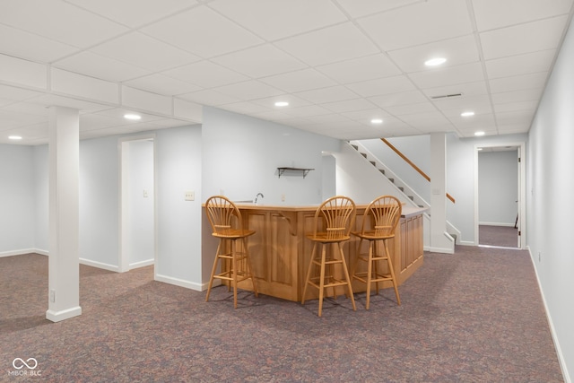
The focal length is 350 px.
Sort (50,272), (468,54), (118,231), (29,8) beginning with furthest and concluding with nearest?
(118,231) > (50,272) > (468,54) > (29,8)

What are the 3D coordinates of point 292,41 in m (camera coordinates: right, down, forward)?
(0.04, -1.10, 2.54)

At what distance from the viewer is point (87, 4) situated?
1982 millimetres

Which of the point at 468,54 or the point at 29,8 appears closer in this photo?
the point at 29,8

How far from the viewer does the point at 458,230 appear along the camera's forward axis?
7.90 metres

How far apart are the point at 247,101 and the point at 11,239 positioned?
5938 millimetres

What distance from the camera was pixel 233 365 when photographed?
2.54 meters

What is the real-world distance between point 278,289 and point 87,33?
3068mm

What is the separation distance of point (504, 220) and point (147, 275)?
10.7m

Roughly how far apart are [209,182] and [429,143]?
689 centimetres

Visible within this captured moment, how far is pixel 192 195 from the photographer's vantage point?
14.7 feet

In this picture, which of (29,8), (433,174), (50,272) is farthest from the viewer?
(433,174)

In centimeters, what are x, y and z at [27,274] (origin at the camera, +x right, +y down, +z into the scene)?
(-393, 126, 525)

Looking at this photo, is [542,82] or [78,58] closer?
[78,58]

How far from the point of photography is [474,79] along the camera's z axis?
3451 millimetres

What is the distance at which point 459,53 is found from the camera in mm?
2777

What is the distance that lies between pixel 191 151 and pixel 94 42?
207cm

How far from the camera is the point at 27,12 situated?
2053mm

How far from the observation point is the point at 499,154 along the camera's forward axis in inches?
433

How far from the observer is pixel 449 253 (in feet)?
22.3

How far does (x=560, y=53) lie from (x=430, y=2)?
4.61 feet

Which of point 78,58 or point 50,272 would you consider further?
point 50,272

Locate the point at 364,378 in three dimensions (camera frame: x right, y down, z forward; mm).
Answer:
(526, 1272, 2352)
